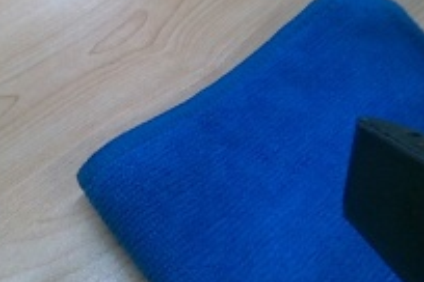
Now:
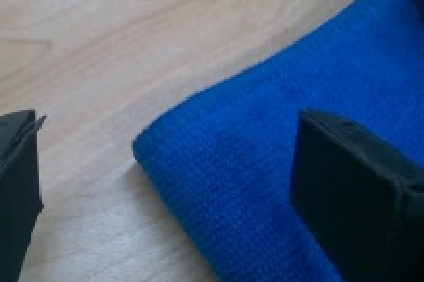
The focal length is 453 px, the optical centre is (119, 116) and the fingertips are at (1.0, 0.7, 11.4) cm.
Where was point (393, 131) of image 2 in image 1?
[299, 150]
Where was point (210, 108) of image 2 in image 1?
[133, 144]
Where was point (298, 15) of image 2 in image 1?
[225, 57]
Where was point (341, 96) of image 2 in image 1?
[253, 125]
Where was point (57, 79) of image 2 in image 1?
[22, 126]
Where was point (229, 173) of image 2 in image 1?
[146, 195]
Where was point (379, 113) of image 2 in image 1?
[286, 136]
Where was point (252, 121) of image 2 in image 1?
[170, 152]
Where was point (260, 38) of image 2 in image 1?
[192, 79]
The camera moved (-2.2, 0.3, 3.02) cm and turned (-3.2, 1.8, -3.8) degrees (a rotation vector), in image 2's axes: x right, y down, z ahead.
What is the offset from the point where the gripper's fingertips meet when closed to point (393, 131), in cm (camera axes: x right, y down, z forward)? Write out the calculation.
In image 1: (299, 150)
Lens distortion: small
Corrected for the turn = (299, 150) rotated by (3.2, -1.8, 3.8) degrees = (280, 136)
Parallax in x = 280 - 393 = -113 px
Pixels from centre = 280 - 119 = 161 px
Depth = (focal length * move right - pixels from centre * move ahead) / parallax = (453 * (-2.2) - 161 * 3.02) / (-113) = (-996.6 - 486.22) / (-113) = -1482.82 / (-113) = 13.1 cm
Right of the camera = (x - centre x) * depth / focal length = (393 - 119) * 13.1 / 453 = 7.9 cm
Down from the camera = (y - centre y) * depth / focal length = (131 - 116) * 13.1 / 453 = 0.4 cm
Offset = (right, down, depth) - fingertips = (7.9, 0.4, 13.1) - (1.0, 0.7, 11.4) = (6.9, -0.3, 1.7) cm
Would the fingertips close on that exact spot? no
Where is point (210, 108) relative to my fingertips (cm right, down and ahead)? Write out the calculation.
In image 1: (133, 144)
Lens distortion: small
Corrected for the turn = (133, 144) rotated by (3.2, -1.8, 3.8) degrees = (118, 119)
Parallax in x = 118 - 210 = -92 px
Pixels from centre = 118 - 119 = -1 px
Depth = (focal length * move right - pixels from centre * move ahead) / parallax = (453 * (-2.2) - (-1) * 3.02) / (-92) = (-996.6 - (-3.02)) / (-92) = -993.58 / (-92) = 10.8 cm
Right of the camera = (x - centre x) * depth / focal length = (210 - 119) * 10.8 / 453 = 2.2 cm
Down from the camera = (y - centre y) * depth / focal length = (108 - 116) * 10.8 / 453 = -0.2 cm
Offset = (right, down, depth) - fingertips = (2.2, -0.2, 10.8) - (1.0, 0.7, 11.4) = (1.2, -0.9, -0.6) cm
Would the fingertips close on that exact spot? maybe
